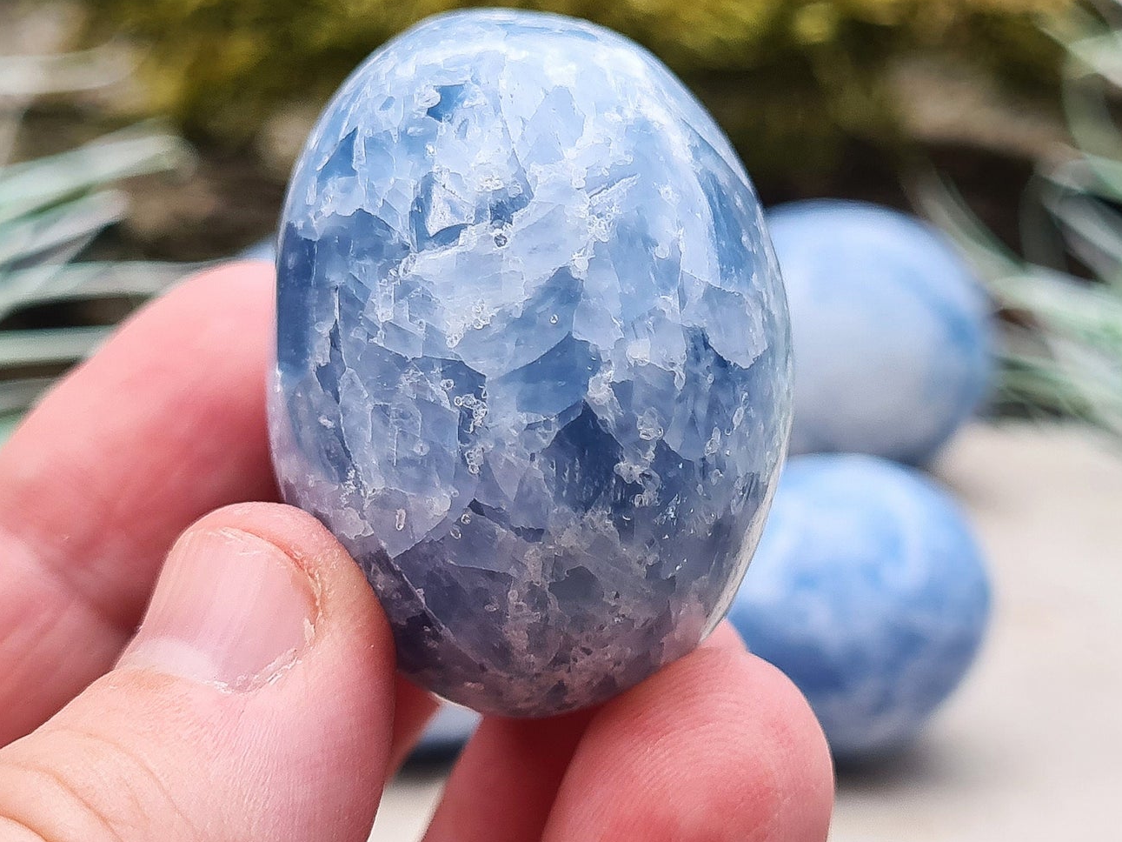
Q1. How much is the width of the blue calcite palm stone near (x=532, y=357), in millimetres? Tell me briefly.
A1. Somewhere near 40 mm.

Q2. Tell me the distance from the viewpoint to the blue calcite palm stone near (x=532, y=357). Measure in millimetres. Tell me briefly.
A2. Close to 157 mm.

